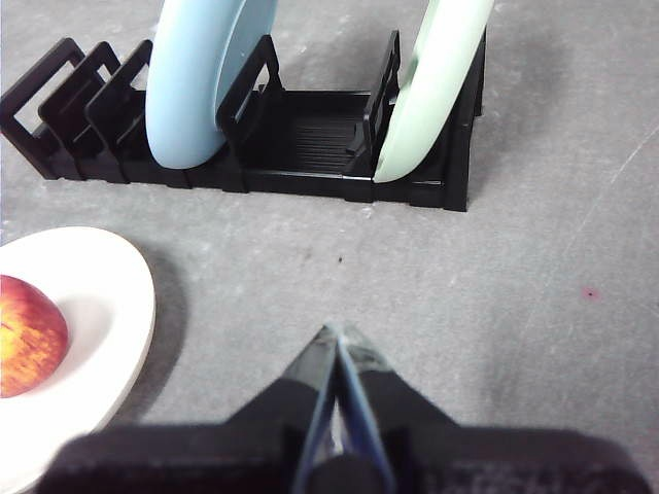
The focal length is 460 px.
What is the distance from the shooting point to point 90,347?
31.8 centimetres

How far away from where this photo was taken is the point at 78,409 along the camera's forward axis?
11.48 inches

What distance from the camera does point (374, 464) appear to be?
76 millimetres

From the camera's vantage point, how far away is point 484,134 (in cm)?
37.6

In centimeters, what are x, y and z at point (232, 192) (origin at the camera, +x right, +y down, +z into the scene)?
(-8.9, -4.5, 39.3)

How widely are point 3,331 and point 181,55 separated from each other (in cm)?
19.1

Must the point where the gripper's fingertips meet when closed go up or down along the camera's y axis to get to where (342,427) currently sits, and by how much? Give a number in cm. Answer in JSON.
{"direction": "down", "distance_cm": 1.9}

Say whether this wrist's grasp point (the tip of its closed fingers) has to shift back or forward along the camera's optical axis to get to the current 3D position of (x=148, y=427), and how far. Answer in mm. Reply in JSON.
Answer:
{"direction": "back", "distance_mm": 76}

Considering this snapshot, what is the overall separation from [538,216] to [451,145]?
8.2 cm

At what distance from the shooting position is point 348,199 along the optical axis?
1.182 feet

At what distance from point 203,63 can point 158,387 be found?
0.673 ft

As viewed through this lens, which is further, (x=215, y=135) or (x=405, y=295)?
(x=215, y=135)

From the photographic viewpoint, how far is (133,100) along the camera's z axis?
1.436 feet

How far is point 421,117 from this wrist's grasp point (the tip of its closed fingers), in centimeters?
14.7

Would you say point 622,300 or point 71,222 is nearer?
point 622,300

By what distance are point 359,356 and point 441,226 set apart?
0.237 m

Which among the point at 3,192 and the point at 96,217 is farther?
the point at 3,192

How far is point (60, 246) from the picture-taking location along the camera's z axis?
1.180 feet

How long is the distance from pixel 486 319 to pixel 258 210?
194mm

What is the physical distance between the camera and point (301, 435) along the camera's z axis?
0.241ft

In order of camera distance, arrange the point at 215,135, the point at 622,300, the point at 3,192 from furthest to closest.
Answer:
the point at 3,192, the point at 215,135, the point at 622,300

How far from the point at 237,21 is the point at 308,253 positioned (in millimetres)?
159

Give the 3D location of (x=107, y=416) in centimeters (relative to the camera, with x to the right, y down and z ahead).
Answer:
(-13.7, 10.2, 27.9)

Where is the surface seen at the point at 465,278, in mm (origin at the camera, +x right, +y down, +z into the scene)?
(83, 21, 302)

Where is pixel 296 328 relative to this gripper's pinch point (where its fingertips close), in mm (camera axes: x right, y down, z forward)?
(-27, 29, 171)

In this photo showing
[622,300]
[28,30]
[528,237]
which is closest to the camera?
[622,300]

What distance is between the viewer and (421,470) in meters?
0.053
